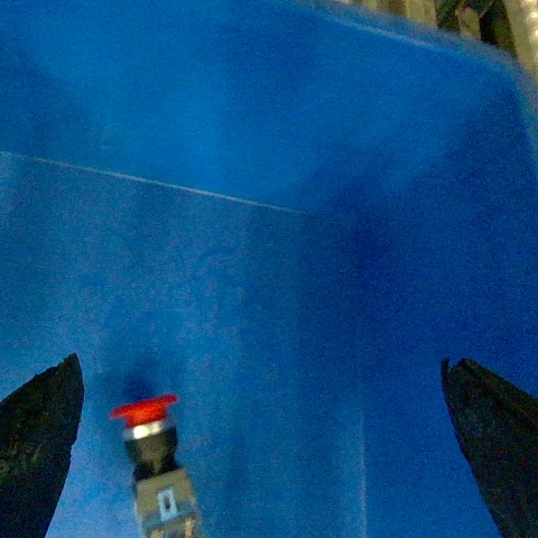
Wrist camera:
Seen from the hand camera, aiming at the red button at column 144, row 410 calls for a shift down.
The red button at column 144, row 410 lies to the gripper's left.
